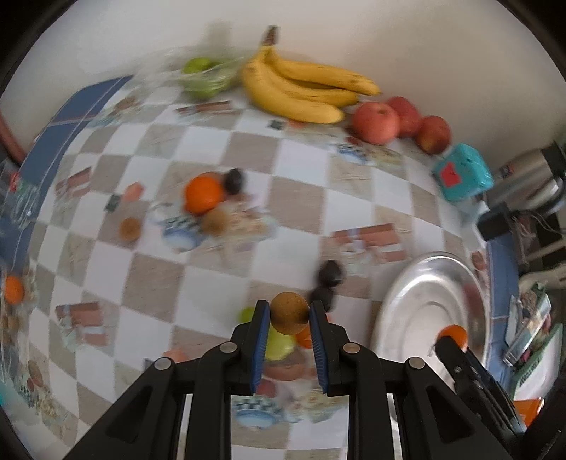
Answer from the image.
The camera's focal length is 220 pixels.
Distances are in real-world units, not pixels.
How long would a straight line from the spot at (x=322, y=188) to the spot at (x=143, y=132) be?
about 27.5cm

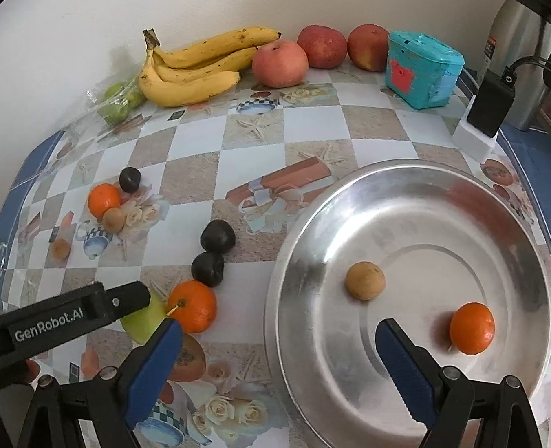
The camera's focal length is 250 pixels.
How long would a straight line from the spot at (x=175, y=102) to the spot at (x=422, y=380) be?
about 38.7cm

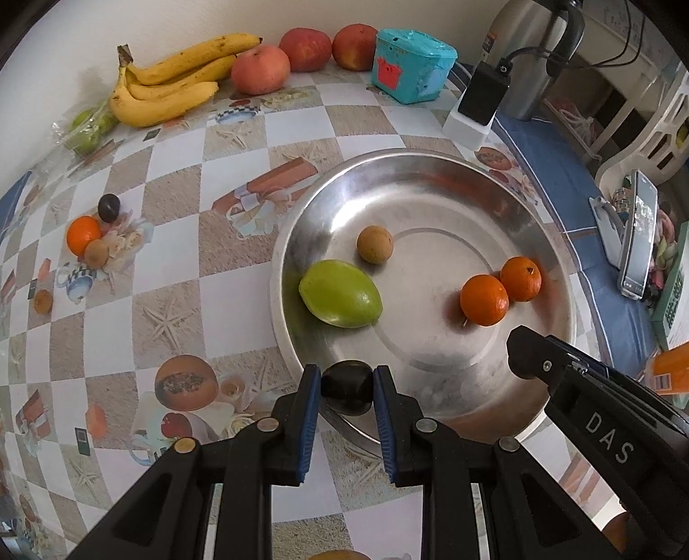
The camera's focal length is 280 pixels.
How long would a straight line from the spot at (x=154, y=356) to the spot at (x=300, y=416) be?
about 15.1cm

